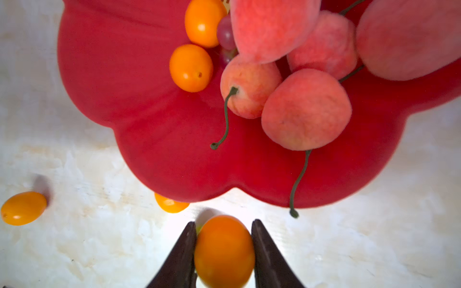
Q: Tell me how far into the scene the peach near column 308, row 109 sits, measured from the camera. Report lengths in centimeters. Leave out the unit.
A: 7.6
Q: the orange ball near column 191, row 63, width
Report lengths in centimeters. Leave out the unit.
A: 3.2
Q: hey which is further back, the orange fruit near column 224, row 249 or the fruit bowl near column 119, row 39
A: fruit bowl
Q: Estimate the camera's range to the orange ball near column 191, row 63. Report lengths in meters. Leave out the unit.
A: 0.115
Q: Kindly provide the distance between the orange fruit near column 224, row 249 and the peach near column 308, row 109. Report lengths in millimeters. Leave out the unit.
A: 74
